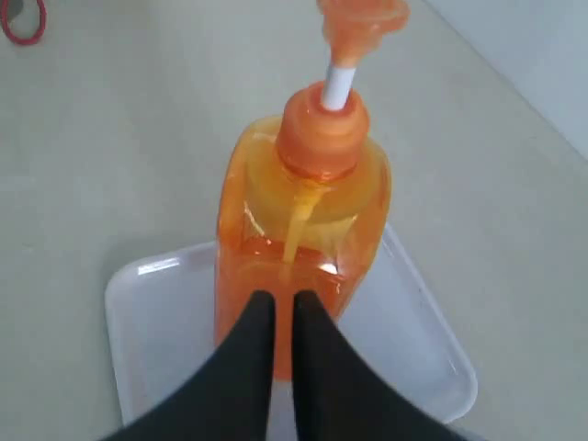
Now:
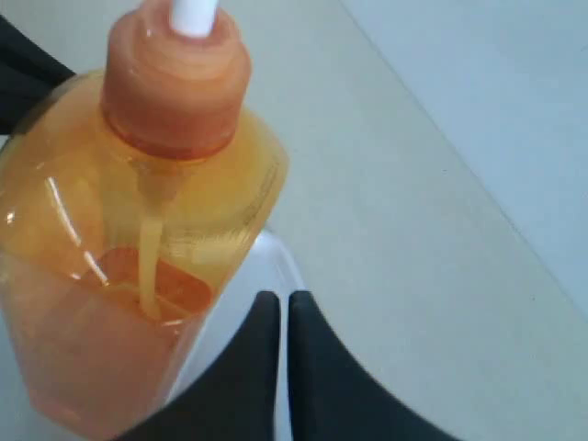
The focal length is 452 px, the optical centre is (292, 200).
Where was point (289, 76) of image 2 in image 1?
[370, 72]
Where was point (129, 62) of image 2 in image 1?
[295, 129]
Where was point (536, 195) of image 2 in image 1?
out of view
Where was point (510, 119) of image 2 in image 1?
out of view
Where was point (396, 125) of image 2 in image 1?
[477, 105]
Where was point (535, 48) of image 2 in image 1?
out of view
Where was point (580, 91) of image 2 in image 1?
out of view
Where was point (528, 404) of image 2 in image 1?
out of view
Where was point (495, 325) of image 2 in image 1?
out of view
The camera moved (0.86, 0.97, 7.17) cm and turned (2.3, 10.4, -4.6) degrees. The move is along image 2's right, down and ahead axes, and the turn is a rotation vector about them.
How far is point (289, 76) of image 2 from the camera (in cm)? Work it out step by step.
Same point in image 1: (370, 72)
Lens distortion: small
Corrected for the turn = (370, 72) rotated by (-2.3, -10.4, 4.6) degrees = (296, 97)
Disparity in y = 97 - 76 = 21 px
Pixels from centre = 97 - 200 = -103 px
Depth = (focal length * move down - pixels from centre * move ahead) / disparity = (452 * 0.97 - (-103) * 7.17) / 21 = (438.44 - (-738.51)) / 21 = 1176.95 / 21 = 56.0 cm
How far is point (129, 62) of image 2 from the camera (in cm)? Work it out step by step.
Same point in image 1: (295, 129)
Lens distortion: small
Corrected for the turn = (295, 129) rotated by (-2.3, -10.4, 4.6) degrees = (217, 144)
Disparity in x = 217 - 129 = 88 px
Pixels from centre = 217 - 292 = -75 px
Depth = (focal length * move right - pixels from centre * move ahead) / disparity = (452 * 0.86 - (-75) * 7.17) / 88 = (388.72 - (-537.75)) / 88 = 926.47 / 88 = 10.5 cm
